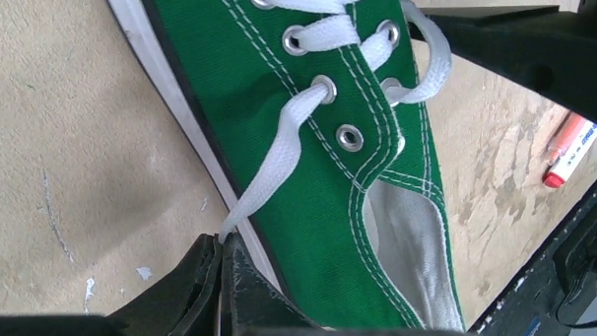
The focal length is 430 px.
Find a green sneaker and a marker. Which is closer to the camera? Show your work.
Green sneaker: pixel (263, 14), depth ≈ 12.5 cm
Marker: pixel (562, 169), depth ≈ 31.4 cm
Compare the depths: 12.5 < 31.4
Closer: green sneaker
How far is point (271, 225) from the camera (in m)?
0.16
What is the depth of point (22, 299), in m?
0.15
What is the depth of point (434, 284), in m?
0.17
